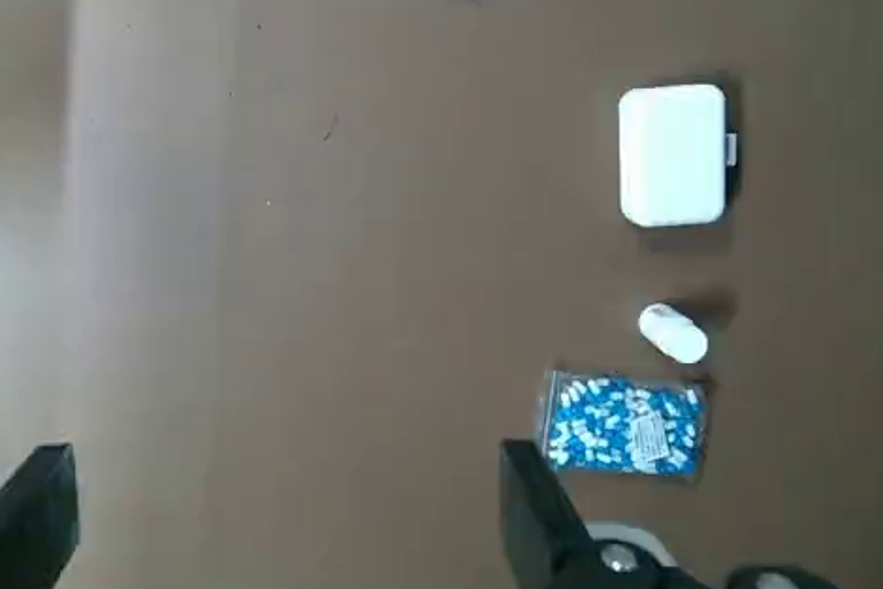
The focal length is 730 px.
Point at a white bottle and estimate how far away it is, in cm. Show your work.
Pixel: (667, 330)
Endpoints: (647, 307), (699, 359)
Size in pixels = √((699 − 647)² + (359 − 307)²) = 74 px
True size ≈ 5.7 cm
Distance = focal length × true size ÷ size in pixels = 730 × 5.7 ÷ 74 = 56.2 cm
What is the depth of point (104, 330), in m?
0.610
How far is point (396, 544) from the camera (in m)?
0.637
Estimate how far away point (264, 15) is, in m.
0.572
